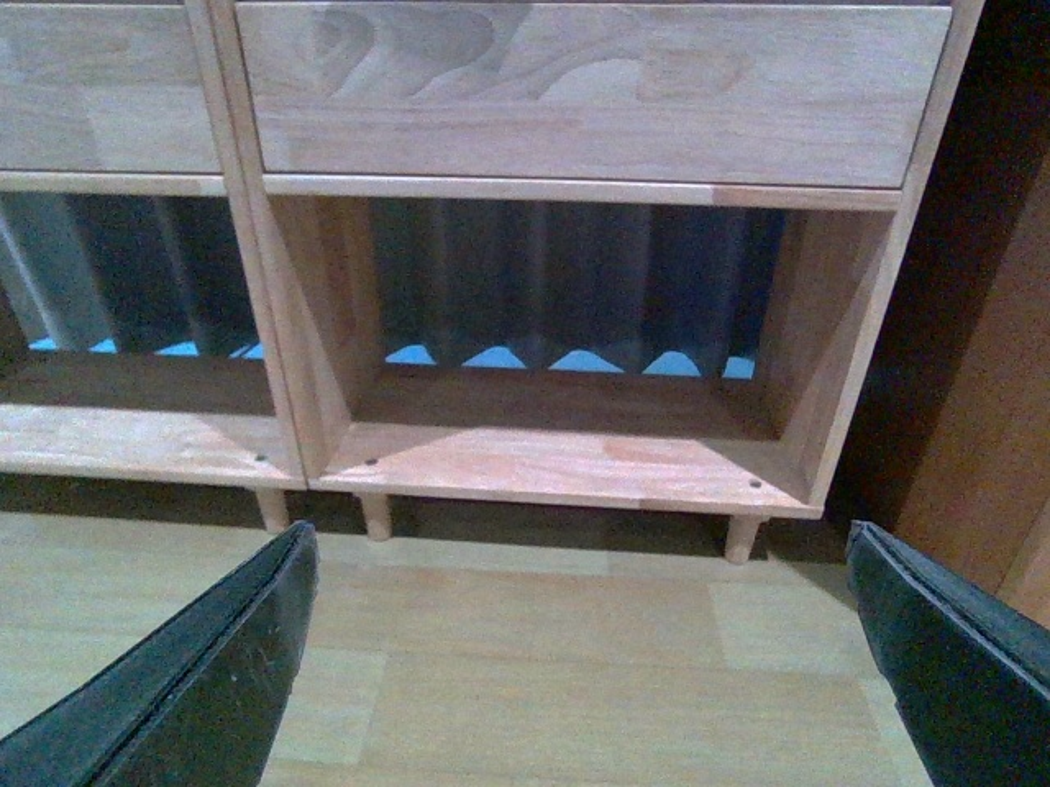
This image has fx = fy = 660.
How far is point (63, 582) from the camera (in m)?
0.749
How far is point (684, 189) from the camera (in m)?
0.536
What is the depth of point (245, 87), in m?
0.531
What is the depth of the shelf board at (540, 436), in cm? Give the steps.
Actual span ≈ 54.9 cm
Endpoints: (350, 426), (779, 450)
Span in pixels = sqrt((779 - 350)^2 + (450 - 426)^2) = 430 px
Distance from the camera = focal length * actual span / span in pixels = 660 * 54.9 / 430 = 84.3 cm
